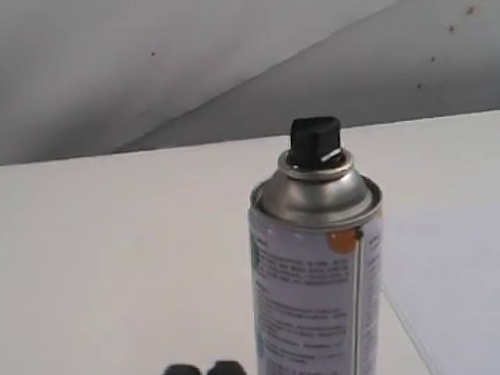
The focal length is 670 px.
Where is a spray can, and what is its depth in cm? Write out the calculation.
Pixel: (315, 213)
Edge pixels: (253, 286), (379, 286)
Size in pixels = 379 - 253 = 126 px
Real size ≈ 5.6 cm
Distance from the camera = focal length * real size / size in pixels = 670 * 5.6 / 126 = 29.8 cm
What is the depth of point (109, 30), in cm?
69.9
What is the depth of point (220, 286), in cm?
48.0
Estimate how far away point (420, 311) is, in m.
0.437
